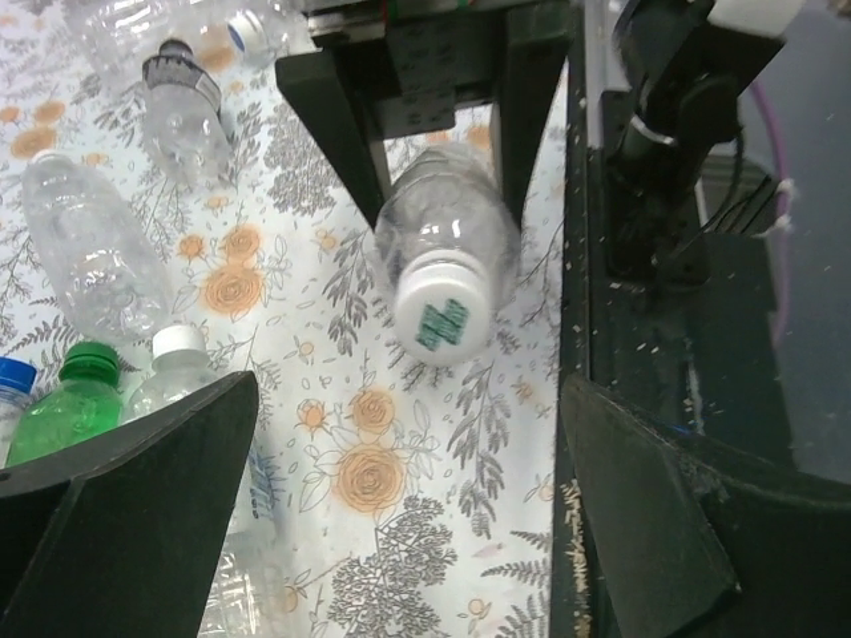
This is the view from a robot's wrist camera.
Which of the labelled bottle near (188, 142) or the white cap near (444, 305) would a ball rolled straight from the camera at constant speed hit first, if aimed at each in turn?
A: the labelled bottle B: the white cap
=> B
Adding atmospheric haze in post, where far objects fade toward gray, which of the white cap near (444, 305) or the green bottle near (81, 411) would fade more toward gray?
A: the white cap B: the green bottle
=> B
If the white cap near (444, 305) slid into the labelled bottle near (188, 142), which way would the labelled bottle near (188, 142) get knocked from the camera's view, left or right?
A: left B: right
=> A
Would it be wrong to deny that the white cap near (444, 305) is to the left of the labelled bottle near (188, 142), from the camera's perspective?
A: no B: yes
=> A
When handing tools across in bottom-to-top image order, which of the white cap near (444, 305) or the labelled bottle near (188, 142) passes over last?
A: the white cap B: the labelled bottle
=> B
